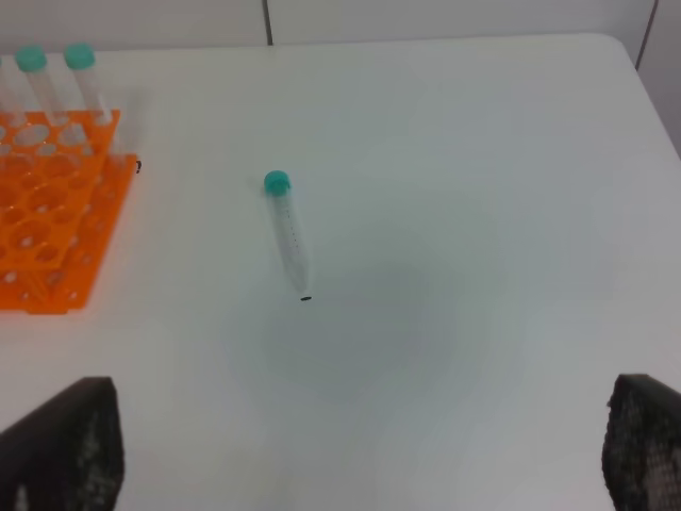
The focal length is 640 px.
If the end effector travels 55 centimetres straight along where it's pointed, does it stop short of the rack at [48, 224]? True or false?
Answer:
False
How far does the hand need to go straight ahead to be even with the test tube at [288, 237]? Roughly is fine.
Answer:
Only counting the approach direction, the test tube at [288, 237] is forward of the fingertip plane by 15 inches.
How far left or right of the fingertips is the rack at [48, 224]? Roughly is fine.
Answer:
Measured sideways from the fingers, the position of the rack at [48, 224] is 8 inches left.
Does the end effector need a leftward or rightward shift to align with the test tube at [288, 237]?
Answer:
To bring the tool in line with the test tube at [288, 237], nudge it left.
